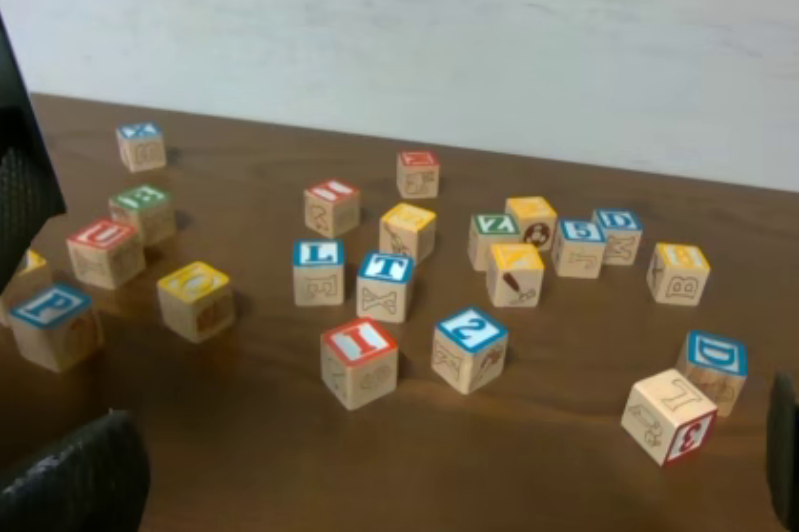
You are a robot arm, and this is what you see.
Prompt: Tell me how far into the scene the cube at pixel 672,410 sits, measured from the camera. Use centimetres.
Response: Approximately 29.8 centimetres.

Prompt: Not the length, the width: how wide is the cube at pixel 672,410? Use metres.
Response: Approximately 0.044 metres.

